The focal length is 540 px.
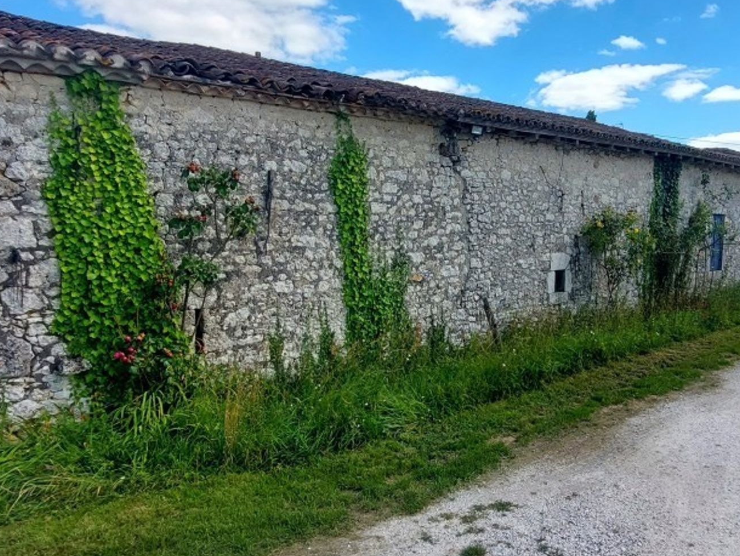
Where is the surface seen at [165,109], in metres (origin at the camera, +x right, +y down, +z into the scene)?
(-2.12, -1.77, 5.95)

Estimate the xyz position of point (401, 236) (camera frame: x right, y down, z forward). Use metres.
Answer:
(0.48, -0.59, 7.71)

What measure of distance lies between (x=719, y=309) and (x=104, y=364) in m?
10.7

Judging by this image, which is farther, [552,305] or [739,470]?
[552,305]

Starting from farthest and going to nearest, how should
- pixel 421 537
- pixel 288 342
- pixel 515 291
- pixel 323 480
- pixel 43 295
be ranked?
pixel 515 291
pixel 288 342
pixel 43 295
pixel 323 480
pixel 421 537

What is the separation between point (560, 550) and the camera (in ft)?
10.8

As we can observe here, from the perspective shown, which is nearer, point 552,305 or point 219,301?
point 219,301

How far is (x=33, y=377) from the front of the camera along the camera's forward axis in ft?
17.5

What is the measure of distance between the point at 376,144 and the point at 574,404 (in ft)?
14.1

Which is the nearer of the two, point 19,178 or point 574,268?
point 19,178

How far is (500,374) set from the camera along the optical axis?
6517 mm

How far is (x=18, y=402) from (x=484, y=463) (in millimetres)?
4274

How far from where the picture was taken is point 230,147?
635 centimetres

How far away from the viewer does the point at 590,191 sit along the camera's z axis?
10.1 metres

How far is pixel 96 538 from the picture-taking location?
12.3 ft

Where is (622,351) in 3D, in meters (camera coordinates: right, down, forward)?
(3.85, 1.12, 7.73)

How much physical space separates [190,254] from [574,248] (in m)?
7.05

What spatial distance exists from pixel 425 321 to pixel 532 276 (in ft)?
8.43

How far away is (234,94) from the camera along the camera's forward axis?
20.6 feet

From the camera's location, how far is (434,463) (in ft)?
15.4

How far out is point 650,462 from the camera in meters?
4.45

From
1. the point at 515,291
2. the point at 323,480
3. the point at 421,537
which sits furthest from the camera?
the point at 515,291

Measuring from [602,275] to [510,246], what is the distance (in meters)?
2.69
